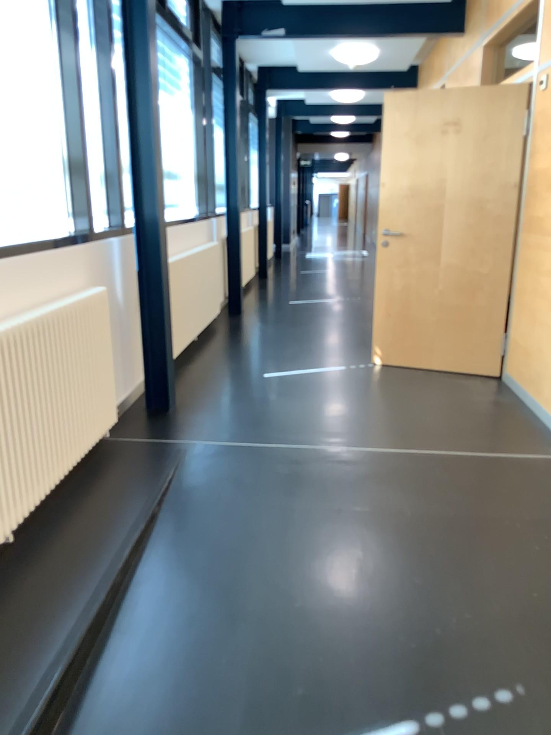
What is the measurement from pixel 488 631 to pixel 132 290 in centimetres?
269

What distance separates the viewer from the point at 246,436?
11.2 ft

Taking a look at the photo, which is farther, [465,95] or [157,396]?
[465,95]

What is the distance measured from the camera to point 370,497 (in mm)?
2777

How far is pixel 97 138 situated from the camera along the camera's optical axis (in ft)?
11.9

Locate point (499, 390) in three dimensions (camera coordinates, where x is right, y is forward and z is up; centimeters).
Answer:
(156, 414, -21)

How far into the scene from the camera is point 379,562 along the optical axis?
2328 mm

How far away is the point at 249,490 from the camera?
2828 mm

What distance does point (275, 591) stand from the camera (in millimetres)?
2182

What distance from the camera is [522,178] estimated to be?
408 cm

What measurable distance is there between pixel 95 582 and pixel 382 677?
1.01 m

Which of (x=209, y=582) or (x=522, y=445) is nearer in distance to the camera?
(x=209, y=582)

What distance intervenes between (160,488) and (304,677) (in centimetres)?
122

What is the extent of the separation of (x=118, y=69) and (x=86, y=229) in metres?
1.01

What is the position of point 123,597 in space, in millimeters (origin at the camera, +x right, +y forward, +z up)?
(-541, 2150, -852)

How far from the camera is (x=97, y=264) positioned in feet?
10.5

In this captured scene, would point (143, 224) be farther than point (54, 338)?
Yes

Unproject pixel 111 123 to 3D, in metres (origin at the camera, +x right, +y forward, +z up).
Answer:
(-0.99, 3.67, 1.44)

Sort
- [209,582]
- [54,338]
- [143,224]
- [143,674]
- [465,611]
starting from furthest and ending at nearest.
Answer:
[143,224] → [54,338] → [209,582] → [465,611] → [143,674]

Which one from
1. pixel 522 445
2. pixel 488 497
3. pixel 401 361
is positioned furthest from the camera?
pixel 401 361

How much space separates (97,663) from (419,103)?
3.98 meters

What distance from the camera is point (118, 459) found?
306 centimetres

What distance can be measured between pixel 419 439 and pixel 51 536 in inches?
77.9
